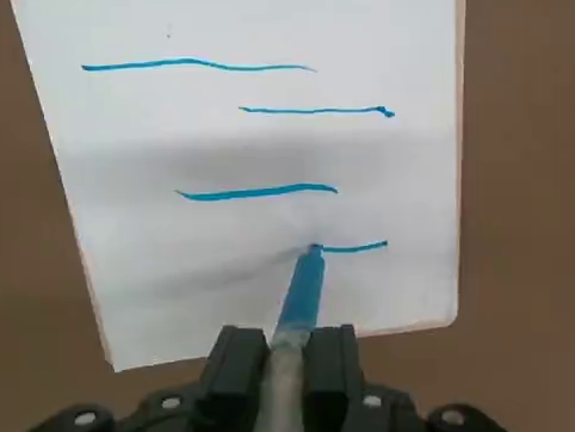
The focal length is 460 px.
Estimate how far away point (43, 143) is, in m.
0.238
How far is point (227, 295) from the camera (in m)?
0.276
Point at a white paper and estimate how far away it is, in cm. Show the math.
Location: (179, 269)
Edge pixels: (52, 140), (455, 136)
Size in the image = sqrt((455 - 52)^2 + (140 - 136)^2) = 403 px
Physical size ≈ 21.9 cm
Distance = focal length * physical size / size in the image = 460 * 21.9 / 403 = 25.0 cm
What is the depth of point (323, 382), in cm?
11.2
